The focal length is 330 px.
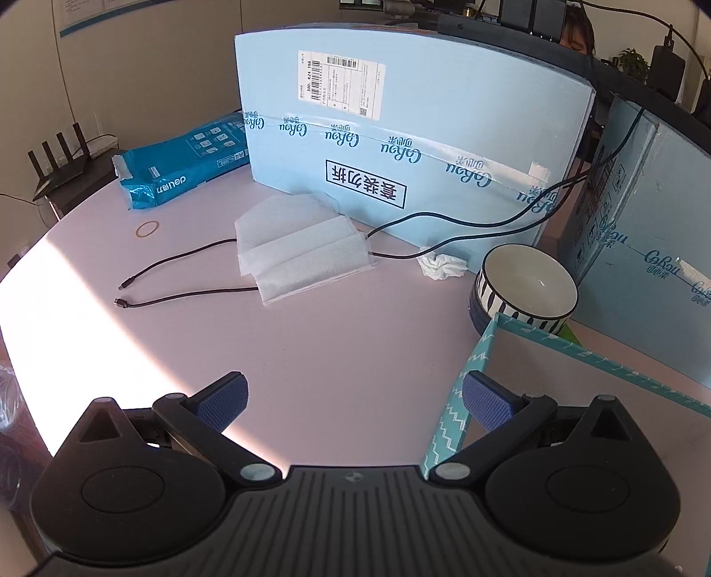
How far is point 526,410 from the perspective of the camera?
0.279 ft

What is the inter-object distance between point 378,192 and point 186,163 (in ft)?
1.232

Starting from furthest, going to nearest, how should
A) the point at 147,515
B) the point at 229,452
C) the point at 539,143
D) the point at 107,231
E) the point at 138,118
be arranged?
the point at 138,118 → the point at 107,231 → the point at 539,143 → the point at 229,452 → the point at 147,515

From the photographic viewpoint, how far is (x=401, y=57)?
10.82 inches

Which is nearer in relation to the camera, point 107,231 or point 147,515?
point 147,515

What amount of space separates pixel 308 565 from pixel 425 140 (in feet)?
1.231

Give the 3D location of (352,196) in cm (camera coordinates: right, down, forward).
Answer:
(-0.2, -14.3, 45.4)

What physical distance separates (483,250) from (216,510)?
0.386 meters

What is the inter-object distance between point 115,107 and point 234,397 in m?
1.786

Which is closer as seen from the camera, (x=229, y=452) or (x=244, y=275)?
(x=229, y=452)

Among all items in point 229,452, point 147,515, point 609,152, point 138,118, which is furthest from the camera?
point 138,118

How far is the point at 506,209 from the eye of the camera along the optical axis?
1.072 feet

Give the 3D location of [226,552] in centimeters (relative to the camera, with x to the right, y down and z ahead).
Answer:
(-2.0, 4.0, 3.8)

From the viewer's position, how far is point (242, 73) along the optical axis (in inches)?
15.53

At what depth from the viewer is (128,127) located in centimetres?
123.1

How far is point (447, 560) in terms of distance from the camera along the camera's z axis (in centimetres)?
3.8

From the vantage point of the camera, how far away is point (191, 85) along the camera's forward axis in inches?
56.76

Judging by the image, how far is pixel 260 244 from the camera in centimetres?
41.0

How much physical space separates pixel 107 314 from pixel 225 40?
1.971 m

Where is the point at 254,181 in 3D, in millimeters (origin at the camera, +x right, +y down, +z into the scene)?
(-178, -209, 553)

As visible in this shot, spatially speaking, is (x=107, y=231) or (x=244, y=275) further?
(x=107, y=231)

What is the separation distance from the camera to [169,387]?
30.0 cm

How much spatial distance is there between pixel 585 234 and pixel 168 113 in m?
1.933
